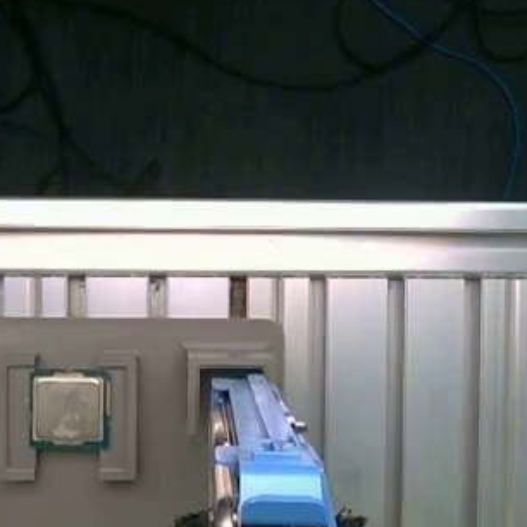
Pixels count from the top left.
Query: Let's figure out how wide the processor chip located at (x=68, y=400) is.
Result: 1.4 in
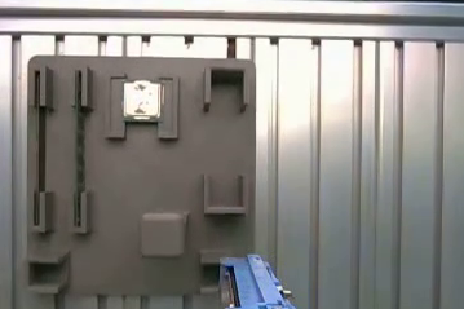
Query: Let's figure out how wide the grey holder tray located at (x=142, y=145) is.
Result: 7.9 in
